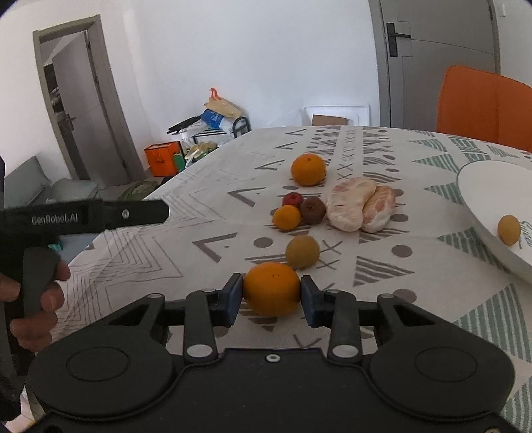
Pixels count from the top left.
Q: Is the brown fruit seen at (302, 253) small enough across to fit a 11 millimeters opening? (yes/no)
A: No
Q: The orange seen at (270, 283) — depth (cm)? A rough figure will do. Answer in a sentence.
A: The z-distance from the camera to the orange seen at (270, 283) is 12 centimeters.
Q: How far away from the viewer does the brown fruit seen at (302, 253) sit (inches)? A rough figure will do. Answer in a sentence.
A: The range from the camera to the brown fruit seen at (302, 253) is 7 inches.
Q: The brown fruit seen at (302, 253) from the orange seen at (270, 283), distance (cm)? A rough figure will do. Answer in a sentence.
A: The distance separating the brown fruit seen at (302, 253) and the orange seen at (270, 283) is roughly 7 centimeters.
